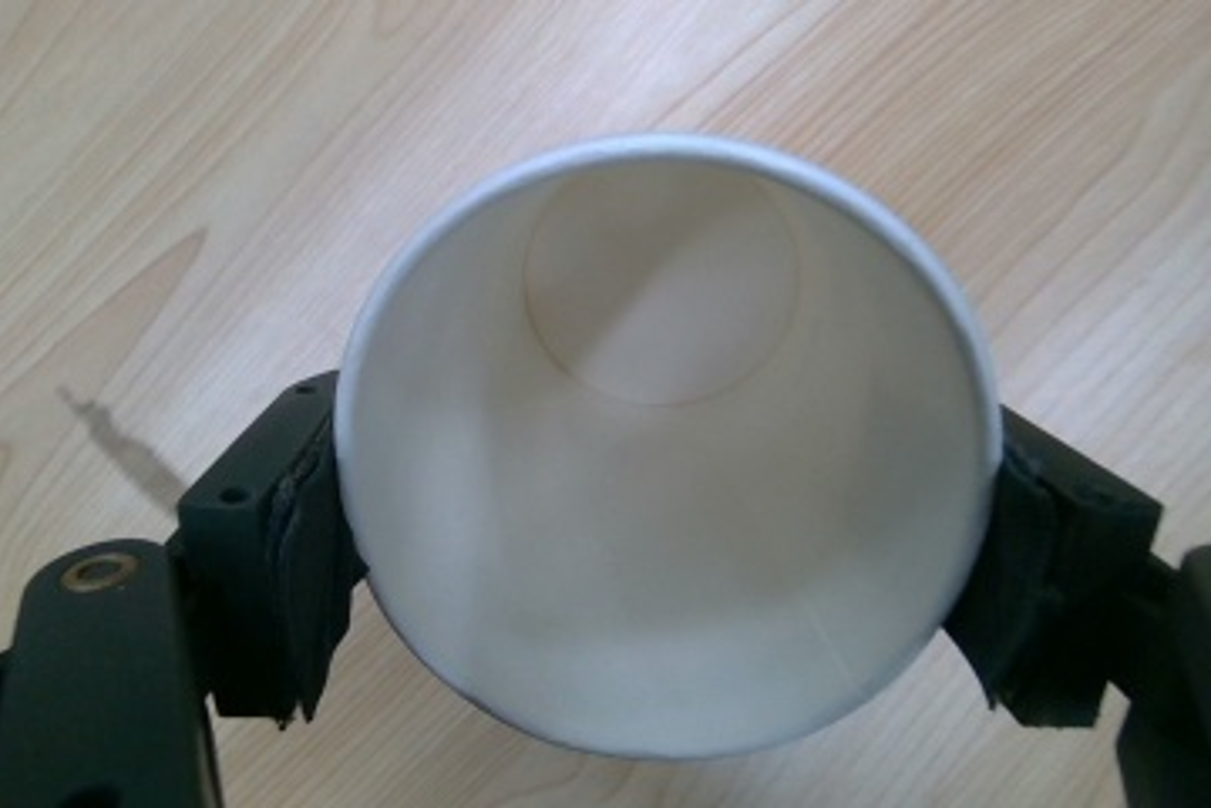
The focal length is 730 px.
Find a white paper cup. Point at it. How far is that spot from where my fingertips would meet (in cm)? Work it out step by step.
Where the fingertips would meet: at (610, 452), depth ≈ 11.4 cm
White paper cup: at (640, 456), depth ≈ 13.7 cm
Forward = object depth − fingertip depth = 13.7 − 11.4 = 2.3 cm
Right of the fingertips ≈ 0.8 cm
Down from the fingertips ≈ 0.2 cm
Straight-line distance = √(forward² + right² + down²) = √(2.3² + 0.8² + 0.2²) = 2.4 cm
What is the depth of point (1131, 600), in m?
0.068
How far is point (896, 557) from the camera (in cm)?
8.7
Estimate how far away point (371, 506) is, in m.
0.084
